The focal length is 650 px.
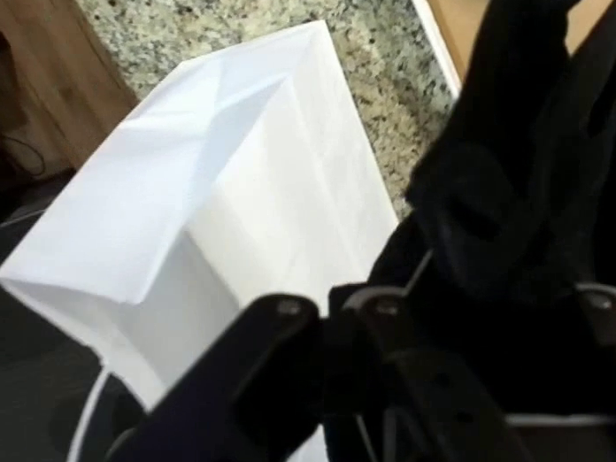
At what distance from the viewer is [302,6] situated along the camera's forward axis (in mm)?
586

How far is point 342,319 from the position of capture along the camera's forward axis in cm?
11.9

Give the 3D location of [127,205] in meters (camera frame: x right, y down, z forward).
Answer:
(-0.109, -0.016, 0.408)

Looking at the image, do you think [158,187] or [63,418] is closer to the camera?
[158,187]

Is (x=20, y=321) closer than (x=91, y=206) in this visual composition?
No

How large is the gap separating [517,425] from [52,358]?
7.283ft

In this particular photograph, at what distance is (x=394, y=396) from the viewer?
10.2 centimetres

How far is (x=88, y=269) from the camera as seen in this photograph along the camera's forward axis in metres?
0.363

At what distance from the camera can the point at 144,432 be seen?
9.5 centimetres

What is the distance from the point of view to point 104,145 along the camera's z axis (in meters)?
0.476

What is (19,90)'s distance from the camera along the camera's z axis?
5.471 feet

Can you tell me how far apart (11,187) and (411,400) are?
191.6cm

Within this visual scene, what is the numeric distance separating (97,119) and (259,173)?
4.582ft

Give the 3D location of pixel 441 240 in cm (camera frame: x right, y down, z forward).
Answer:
(2.6, 0.2, 12.6)

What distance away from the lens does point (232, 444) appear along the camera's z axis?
0.301 ft

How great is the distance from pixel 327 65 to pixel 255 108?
155mm

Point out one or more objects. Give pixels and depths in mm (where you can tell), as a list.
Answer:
- bag (277,180): 416 mm
- cloth (535,137)

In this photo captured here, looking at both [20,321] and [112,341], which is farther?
[20,321]
